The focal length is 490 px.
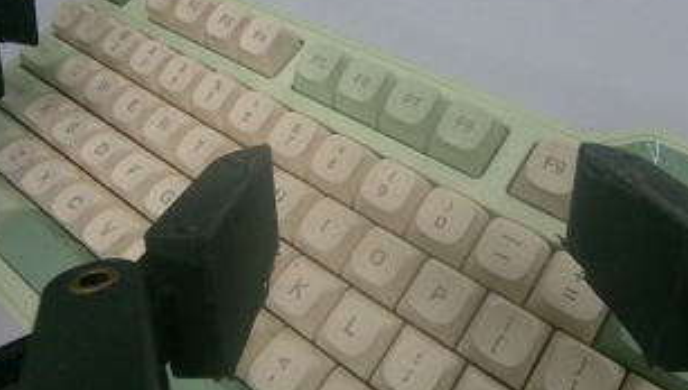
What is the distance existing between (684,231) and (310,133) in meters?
0.111

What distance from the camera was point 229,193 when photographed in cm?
8.0

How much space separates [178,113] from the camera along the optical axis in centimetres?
17.7

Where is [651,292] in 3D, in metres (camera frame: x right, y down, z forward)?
(0.047, 0.015, 0.071)

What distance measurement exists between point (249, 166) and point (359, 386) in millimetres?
65

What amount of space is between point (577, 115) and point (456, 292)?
98 mm

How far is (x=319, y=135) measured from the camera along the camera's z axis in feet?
0.508

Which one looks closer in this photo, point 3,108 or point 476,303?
point 476,303

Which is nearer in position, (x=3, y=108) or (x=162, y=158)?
(x=162, y=158)

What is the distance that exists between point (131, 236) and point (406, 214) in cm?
8.6

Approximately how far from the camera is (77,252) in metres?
0.164

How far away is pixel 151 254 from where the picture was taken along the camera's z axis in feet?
0.232

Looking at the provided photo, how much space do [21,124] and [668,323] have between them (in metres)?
0.226

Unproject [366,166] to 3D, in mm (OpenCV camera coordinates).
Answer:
(7, -8, 146)

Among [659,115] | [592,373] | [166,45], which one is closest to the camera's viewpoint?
[592,373]

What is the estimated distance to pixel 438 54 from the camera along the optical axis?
208 millimetres

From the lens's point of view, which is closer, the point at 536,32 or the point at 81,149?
the point at 81,149

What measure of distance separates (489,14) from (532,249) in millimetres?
134

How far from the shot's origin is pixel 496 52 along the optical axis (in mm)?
201

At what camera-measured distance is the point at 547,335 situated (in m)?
0.116

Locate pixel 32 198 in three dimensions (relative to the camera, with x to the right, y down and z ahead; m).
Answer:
(-0.107, 0.001, 0.178)

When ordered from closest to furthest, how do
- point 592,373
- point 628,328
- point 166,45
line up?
point 628,328 → point 592,373 → point 166,45

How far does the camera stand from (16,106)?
7.92 inches
